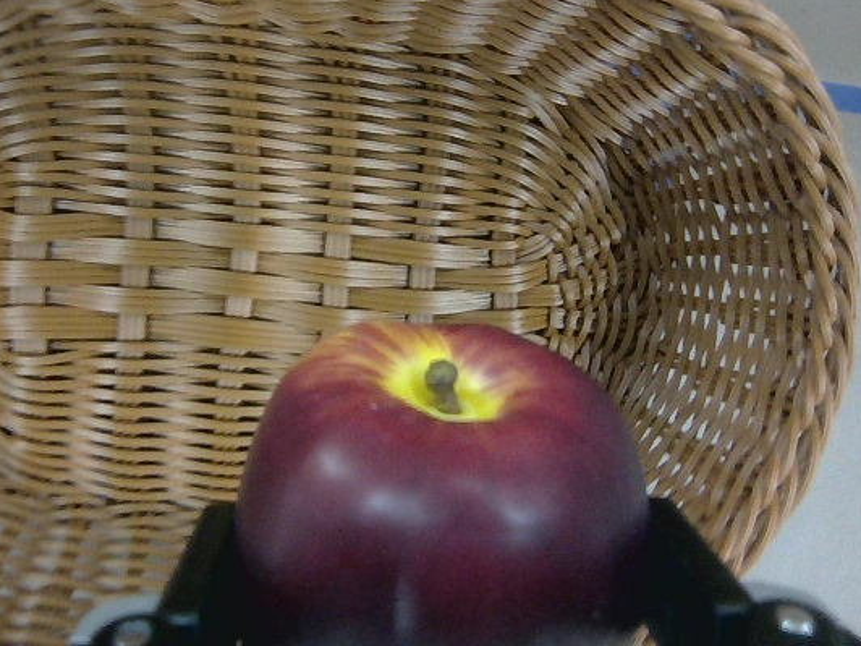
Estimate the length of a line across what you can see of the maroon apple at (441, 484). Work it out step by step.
Real size ≈ 7.6 cm
Edges: (241, 484), (643, 484)
Size in pixels = 643 - 241 = 402 px
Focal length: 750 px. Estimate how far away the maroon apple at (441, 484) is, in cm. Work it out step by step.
Depth = focal length × real size / size in pixels = 750 × 7.6 / 402 = 14.2 cm
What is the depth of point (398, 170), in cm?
26.0
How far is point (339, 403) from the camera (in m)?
0.14
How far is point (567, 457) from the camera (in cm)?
13.4
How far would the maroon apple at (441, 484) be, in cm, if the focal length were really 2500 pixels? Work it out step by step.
Depth = focal length × real size / size in pixels = 2500 × 7.6 / 402 = 47.3 cm
